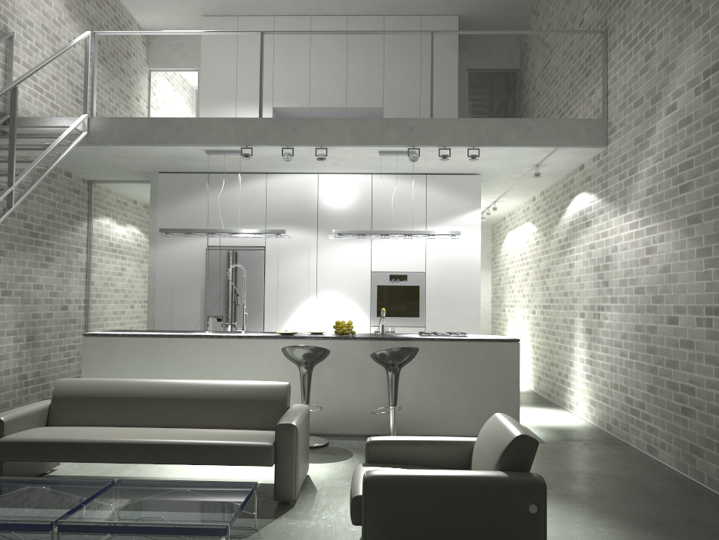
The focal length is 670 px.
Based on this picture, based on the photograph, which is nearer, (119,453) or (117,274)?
(119,453)

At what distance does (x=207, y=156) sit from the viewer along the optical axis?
7787 millimetres

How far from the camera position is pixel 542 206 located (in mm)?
9886

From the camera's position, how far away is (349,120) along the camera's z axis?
23.6 feet

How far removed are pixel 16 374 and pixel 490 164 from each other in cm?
602

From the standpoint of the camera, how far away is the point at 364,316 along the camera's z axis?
8.59 meters

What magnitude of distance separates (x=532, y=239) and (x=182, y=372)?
609 cm

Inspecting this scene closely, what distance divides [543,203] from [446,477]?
743cm

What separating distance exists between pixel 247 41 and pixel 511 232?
5635 millimetres

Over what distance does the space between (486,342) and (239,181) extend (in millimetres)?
3966

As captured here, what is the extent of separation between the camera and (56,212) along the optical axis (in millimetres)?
8474

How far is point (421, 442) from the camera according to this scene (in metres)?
3.83

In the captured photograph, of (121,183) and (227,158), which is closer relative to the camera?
(227,158)

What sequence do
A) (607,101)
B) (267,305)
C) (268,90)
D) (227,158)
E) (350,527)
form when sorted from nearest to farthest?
1. (350,527)
2. (607,101)
3. (227,158)
4. (267,305)
5. (268,90)

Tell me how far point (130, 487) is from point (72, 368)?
579cm

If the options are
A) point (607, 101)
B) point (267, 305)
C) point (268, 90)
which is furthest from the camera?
point (268, 90)

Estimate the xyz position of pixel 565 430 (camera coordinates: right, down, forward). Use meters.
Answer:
(2.17, 1.69, 7.07)

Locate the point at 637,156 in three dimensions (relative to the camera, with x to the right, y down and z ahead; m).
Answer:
(2.60, -1.05, 6.29)

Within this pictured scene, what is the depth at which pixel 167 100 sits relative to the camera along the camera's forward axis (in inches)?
467

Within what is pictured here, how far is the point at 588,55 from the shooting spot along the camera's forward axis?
25.6 feet

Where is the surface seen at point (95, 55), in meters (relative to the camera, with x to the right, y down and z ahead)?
(-2.89, -2.34, 7.33)

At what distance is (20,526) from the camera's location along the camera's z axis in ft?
10.3

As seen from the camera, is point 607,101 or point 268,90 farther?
point 268,90
